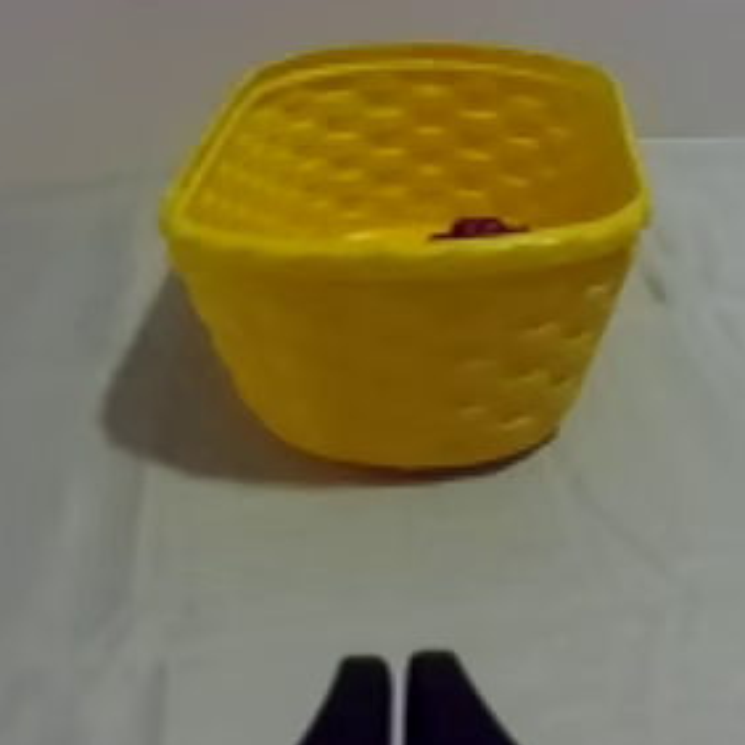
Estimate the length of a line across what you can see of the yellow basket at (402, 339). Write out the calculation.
True size ≈ 17.1 cm
Edges: (173, 256), (630, 256)
Size in pixels = 630 − 173 = 457 px
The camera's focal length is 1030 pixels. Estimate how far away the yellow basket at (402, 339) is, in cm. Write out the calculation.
Distance = focal length × true size ÷ size in pixels = 1030 × 17.1 ÷ 457 = 38.5 cm
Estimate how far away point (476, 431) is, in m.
0.409
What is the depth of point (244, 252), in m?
0.356
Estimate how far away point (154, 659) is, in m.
0.363
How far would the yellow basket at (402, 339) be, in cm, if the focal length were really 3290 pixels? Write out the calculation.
Distance = focal length × true size ÷ size in pixels = 3290 × 17.1 ÷ 457 = 123.1 cm
